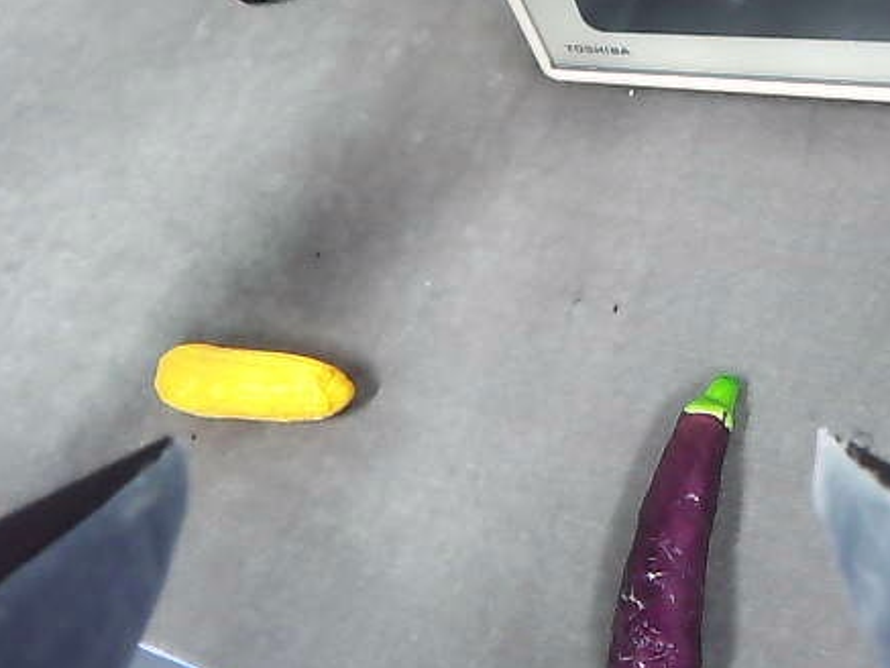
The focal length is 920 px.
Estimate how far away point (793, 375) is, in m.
0.469
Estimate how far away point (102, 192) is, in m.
0.717
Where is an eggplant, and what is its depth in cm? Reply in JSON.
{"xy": [654, 656], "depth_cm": 39.4}
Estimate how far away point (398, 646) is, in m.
0.475
